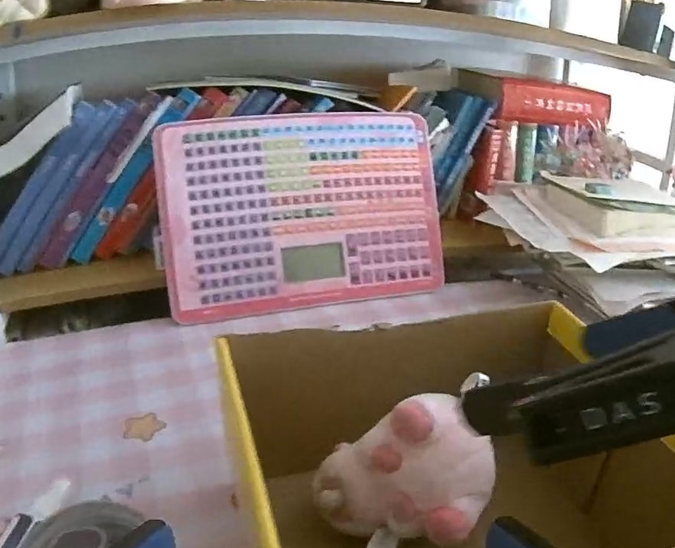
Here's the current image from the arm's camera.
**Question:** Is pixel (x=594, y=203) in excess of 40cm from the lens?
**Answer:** Yes.

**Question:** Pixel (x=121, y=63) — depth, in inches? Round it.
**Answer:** Pixel (x=121, y=63) sits about 28in away.

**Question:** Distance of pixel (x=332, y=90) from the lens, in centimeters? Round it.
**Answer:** It's 66cm away.

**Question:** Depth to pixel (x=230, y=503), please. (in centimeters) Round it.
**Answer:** That's 36cm.

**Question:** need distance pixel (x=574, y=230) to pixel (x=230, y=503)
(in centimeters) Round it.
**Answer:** My estimate is 49cm.

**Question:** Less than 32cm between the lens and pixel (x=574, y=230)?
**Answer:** No.

